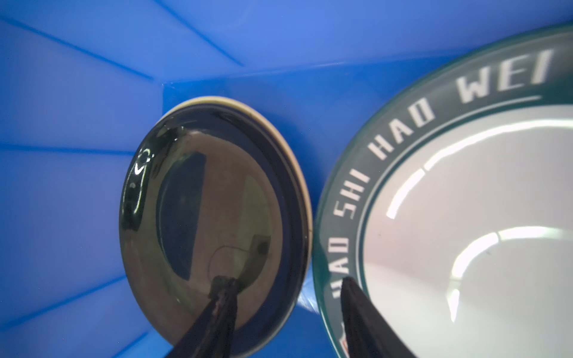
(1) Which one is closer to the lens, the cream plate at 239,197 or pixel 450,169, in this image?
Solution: Pixel 450,169.
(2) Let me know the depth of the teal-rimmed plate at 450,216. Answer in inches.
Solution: 3.7 inches.
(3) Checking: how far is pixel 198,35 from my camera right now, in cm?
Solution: 10.2 centimeters.
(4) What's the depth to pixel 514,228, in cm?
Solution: 8.7 centimeters.
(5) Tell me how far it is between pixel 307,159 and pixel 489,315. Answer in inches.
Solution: 4.4 inches.
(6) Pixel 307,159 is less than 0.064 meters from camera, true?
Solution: No.
